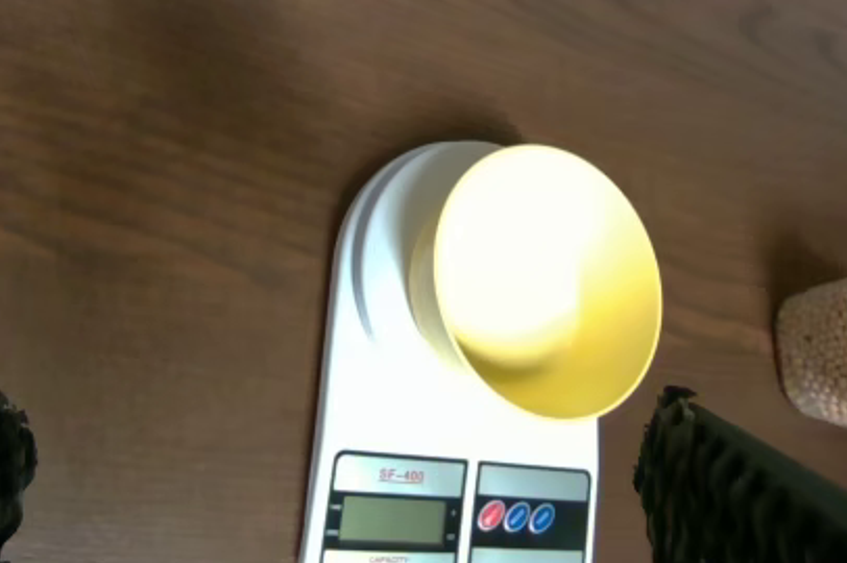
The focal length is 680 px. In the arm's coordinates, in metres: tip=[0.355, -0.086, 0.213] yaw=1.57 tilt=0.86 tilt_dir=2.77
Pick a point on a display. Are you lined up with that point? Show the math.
Display: pixel (382, 520)
Spot straight below the gripper: (136, 433)
Gap right in the picture ≈ 0.107 m
Gap up in the picture ≈ -0.035 m
Picture right, in the arm's axes = (cos(yaw), sin(yaw)) = (cos(1.57), sin(1.57)) = (0.001, 1.000)
Picture up, in the arm's axes = (-sin(yaw), cos(yaw)) = (-1.000, 0.001)
Move = gap right × picture right + gap up × picture up = 0.107 × (0.001, 1.000) + (-0.035) × (-1.000, 0.001) = (0.035, 0.107) m
New position = tip + move = (0.355, -0.086) + (0.035, 0.107) = (0.390, 0.021) m
Length of the move = √(0.035² + 0.107²) = 0.113 m
Lined up (within 0.02 m)? 0.113 ≥ 0.02, so no
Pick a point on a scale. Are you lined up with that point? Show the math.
Scale: pixel (451, 478)
Spot straight below the gripper: (136, 433)
Gap right in the picture ≈ 0.141 m
Gap up in the picture ≈ -0.018 m
Picture right, in the arm's axes = (cos(yaw), sin(yaw)) = (cos(1.57), sin(1.57)) = (0.001, 1.000)
Picture up, in the arm's axes = (-sin(yaw), cos(yaw)) = (-1.000, 0.001)
Move = gap right × picture right + gap up × picture up = 0.141 × (0.001, 1.000) + (-0.018) × (-1.000, 0.001) = (0.018, 0.141) m
New position = tip + move = (0.355, -0.086) + (0.018, 0.141) = (0.373, 0.055) m
Length of the move = √(0.018² + 0.141²) = 0.142 m
Lined up (within 0.02 m)? 0.142 ≥ 0.02, so no
